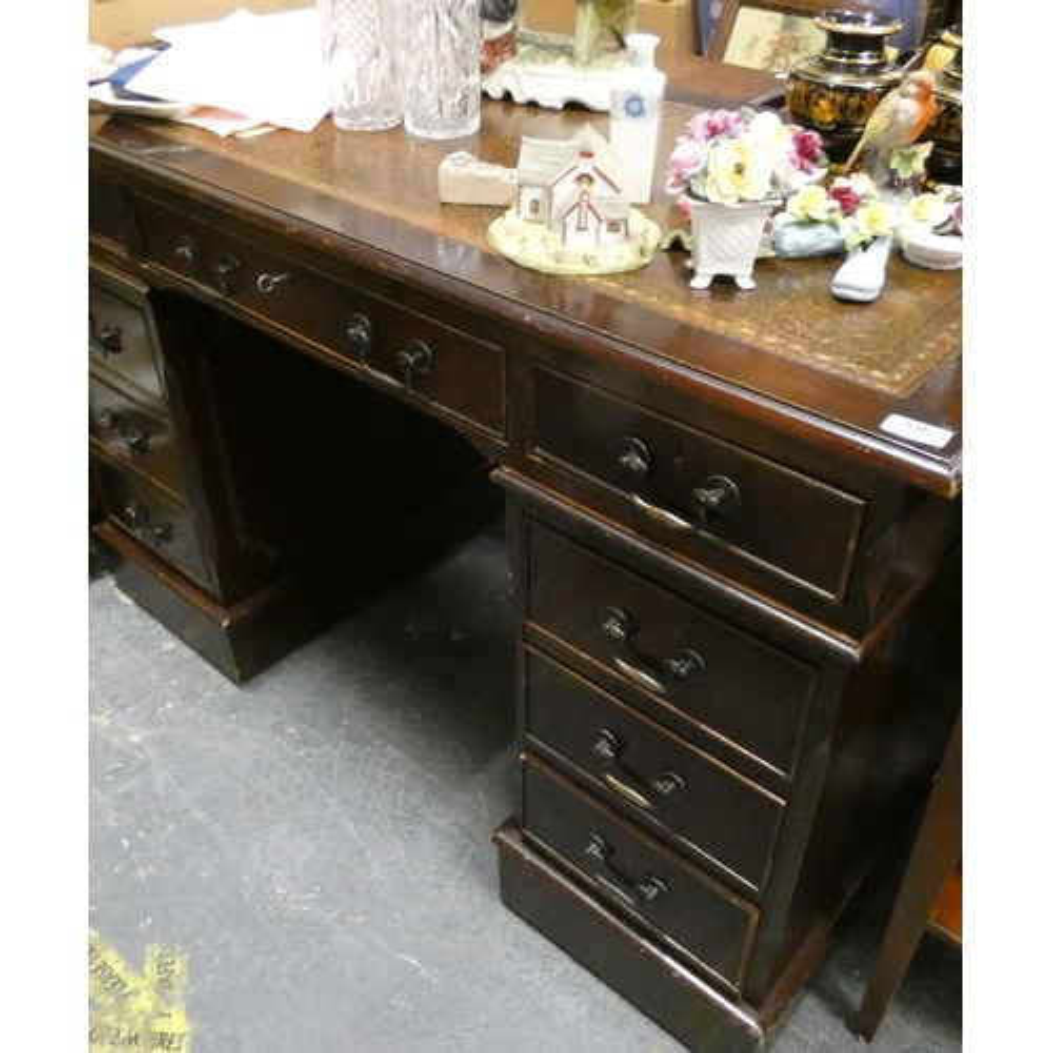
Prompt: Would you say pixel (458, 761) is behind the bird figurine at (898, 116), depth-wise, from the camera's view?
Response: yes

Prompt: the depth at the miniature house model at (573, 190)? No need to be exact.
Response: Approximately 134 centimetres.

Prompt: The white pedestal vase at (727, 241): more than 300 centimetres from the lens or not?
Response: no

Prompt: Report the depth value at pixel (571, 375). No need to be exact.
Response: It's about 130 centimetres away.

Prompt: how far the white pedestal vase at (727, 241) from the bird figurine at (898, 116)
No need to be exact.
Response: Somewhere around 22 centimetres.

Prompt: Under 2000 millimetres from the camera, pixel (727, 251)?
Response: yes

